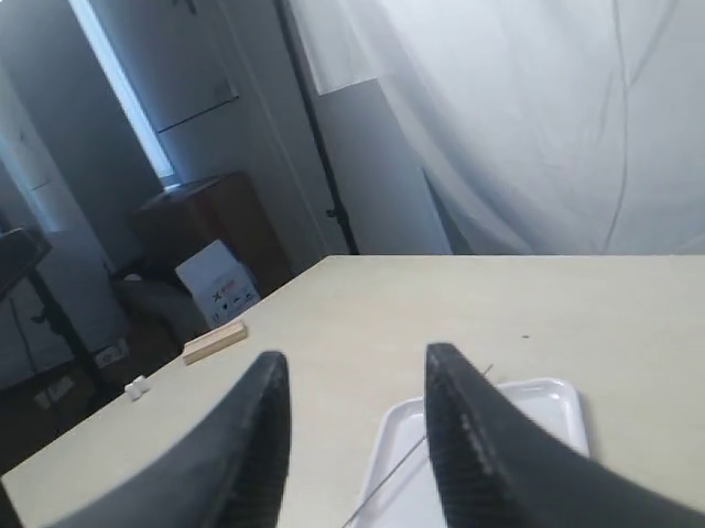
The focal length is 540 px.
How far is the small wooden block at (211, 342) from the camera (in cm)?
92.0
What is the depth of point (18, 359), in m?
1.73
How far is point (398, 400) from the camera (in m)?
0.62
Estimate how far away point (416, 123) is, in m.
1.30
